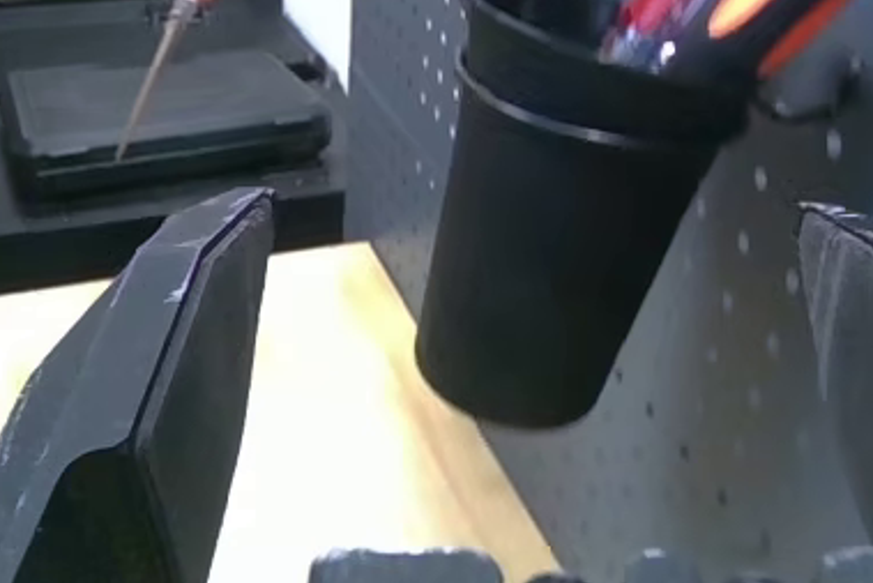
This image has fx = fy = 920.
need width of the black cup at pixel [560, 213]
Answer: 0.061 m
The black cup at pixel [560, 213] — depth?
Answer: 0.237 m
